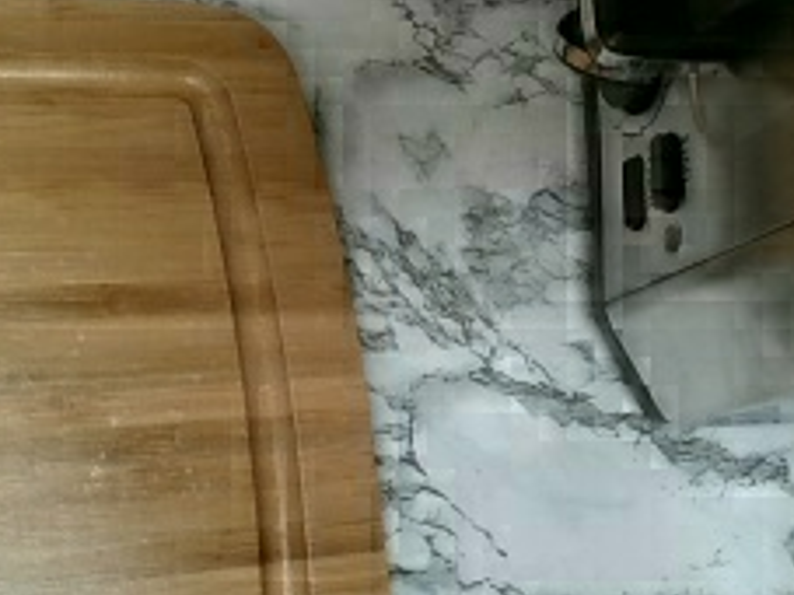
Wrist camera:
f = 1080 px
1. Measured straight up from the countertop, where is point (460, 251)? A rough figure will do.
0 cm
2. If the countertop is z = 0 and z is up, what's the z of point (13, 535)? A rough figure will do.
2 cm
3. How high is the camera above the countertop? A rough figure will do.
25 cm
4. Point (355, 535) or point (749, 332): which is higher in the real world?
point (749, 332)
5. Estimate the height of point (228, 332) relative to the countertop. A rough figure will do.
2 cm
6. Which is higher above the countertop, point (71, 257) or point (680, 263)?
point (680, 263)
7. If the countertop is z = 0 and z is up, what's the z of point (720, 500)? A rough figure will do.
0 cm
